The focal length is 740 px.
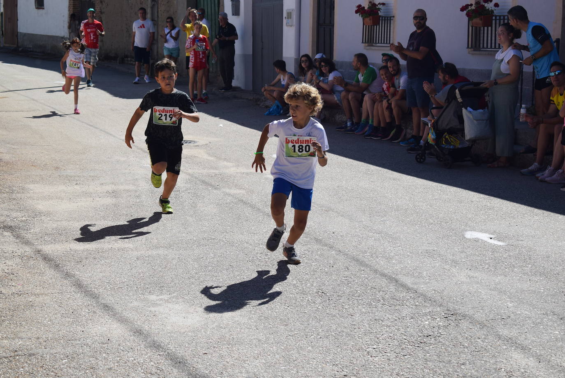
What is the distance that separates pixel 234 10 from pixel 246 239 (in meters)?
15.2

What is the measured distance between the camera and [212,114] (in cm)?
1609

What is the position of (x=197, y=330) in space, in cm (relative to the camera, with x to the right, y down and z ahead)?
(-51, 86, 447)

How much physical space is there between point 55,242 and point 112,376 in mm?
2814

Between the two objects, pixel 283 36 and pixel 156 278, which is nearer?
pixel 156 278

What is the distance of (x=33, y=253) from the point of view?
6.00 m

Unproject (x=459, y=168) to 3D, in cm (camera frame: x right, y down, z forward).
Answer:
(252, -30, 1047)

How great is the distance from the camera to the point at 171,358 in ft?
13.3

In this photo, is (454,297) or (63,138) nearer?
(454,297)

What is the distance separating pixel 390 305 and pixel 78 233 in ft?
10.3

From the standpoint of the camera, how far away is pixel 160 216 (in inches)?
292

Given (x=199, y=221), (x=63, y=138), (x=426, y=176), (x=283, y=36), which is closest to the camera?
(x=199, y=221)

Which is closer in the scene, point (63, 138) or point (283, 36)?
point (63, 138)

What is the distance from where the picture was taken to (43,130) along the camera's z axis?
42.2 ft

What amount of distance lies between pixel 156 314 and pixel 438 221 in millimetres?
3591

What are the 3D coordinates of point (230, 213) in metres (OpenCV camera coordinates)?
(-0.54, 0.25, 7.54)

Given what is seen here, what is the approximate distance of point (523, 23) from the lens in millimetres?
9945

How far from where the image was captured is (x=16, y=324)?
448 cm

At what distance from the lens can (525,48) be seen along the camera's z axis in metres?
10.7

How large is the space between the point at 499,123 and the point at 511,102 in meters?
0.34

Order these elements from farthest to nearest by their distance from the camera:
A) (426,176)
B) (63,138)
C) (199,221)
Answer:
(63,138) → (426,176) → (199,221)

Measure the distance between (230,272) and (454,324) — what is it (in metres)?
1.81

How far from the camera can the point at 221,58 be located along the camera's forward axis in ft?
65.9
